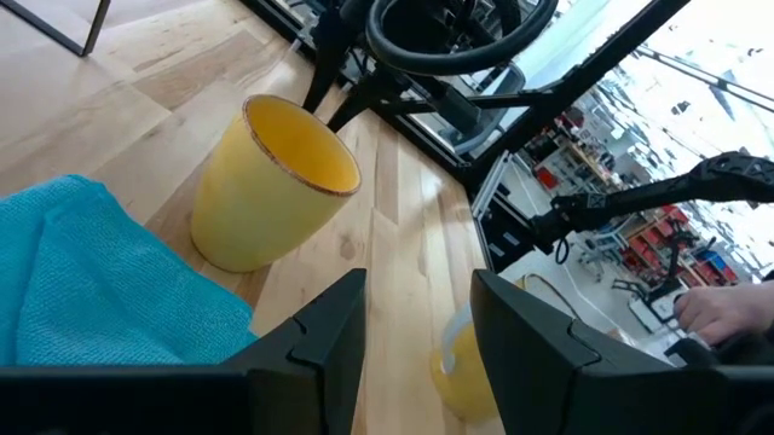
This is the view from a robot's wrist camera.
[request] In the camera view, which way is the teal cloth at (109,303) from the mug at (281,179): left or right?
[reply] Left
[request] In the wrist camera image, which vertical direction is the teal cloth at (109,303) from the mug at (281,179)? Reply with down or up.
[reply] Down
